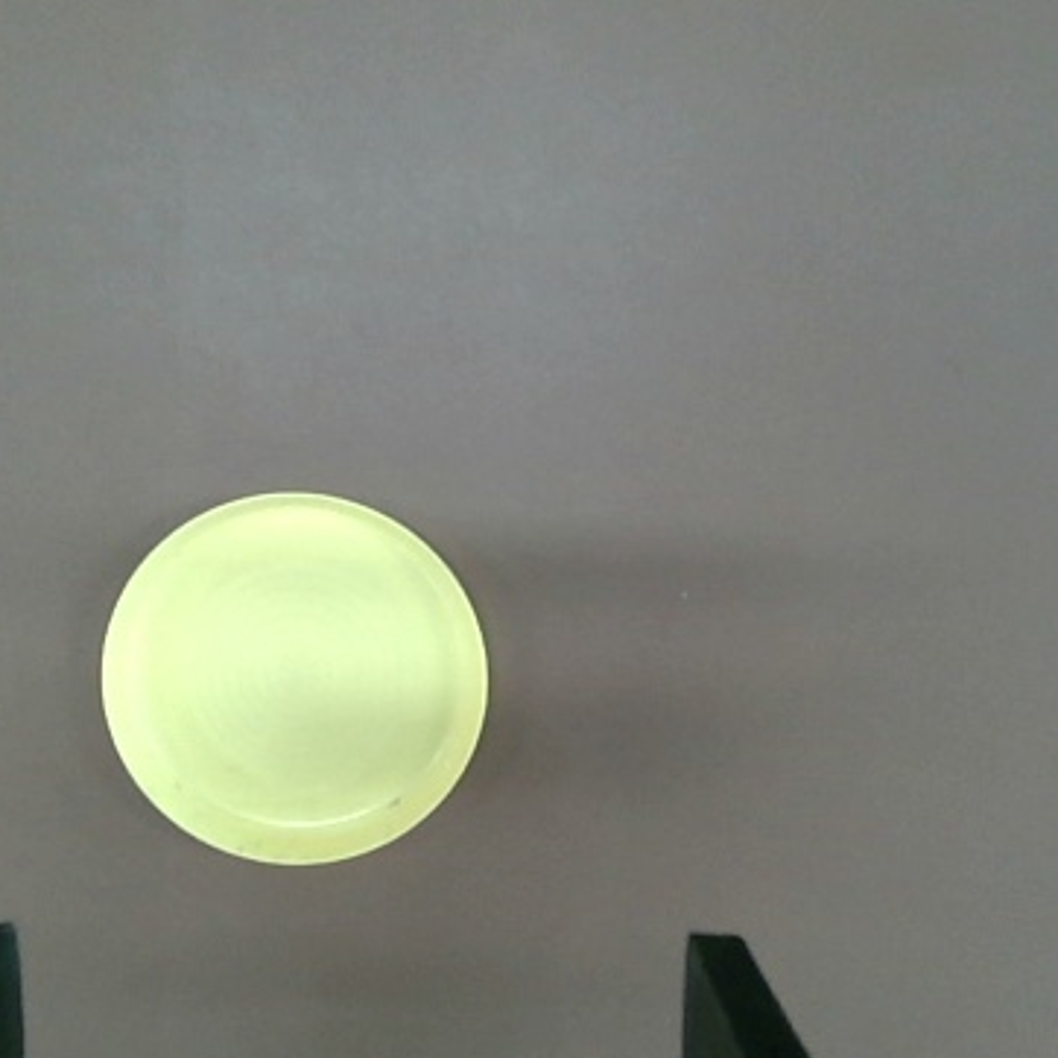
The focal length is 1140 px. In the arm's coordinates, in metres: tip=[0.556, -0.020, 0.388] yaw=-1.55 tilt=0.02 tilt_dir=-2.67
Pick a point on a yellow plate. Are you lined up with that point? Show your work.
Yellow plate: pixel (296, 659)
Where the gripper would land: (399, 560)
Error right in the image ≈ -0.052 m
Error up in the image ≈ -0.049 m
Image right, in the arm's axes = (cos(yaw), sin(yaw)) = (cos(-1.55), sin(-1.55)) = (0.021, -1.000)
Image up, in the arm's axes = (-sin(yaw), cos(yaw)) = (1.000, 0.021)
Move = error right · image right + error up · image up = -0.052 · (0.021, -1.000) + (-0.049) · (1.000, 0.021) = (-0.050, 0.051) m
Target = tip + move = (0.556, -0.020) + (-0.050, 0.051) = (0.506, 0.031) m
Distance to move = √((-0.050)² + 0.051²) = 0.071 m
Lined up (within 0.02 m)? 0.071 ≥ 0.02, so no
